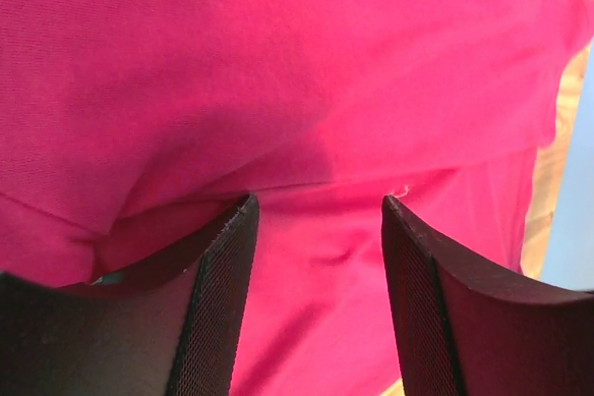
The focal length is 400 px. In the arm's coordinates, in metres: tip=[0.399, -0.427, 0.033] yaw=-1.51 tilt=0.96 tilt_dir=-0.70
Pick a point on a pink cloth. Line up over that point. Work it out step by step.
Pink cloth: pixel (320, 60)
Where the gripper would land: (294, 200)
Error right in the image ≈ 0.009 m
Error up in the image ≈ 0.054 m
Image right, in the arm's axes = (cos(yaw), sin(yaw)) = (cos(-1.51), sin(-1.51)) = (0.061, -0.998)
Image up, in the arm's axes = (-sin(yaw), cos(yaw)) = (0.998, 0.061)
Move = error right × image right + error up × image up = 0.009 × (0.061, -0.998) + 0.054 × (0.998, 0.061) = (0.054, -0.006) m
Goal = tip + move = (0.399, -0.427) + (0.054, -0.006) = (0.453, -0.433) m
Distance to move = √(0.054² + (-0.006)²) = 0.054 m
Lined up before the move (within 0.02 m)? 0.054 ≥ 0.02, so no
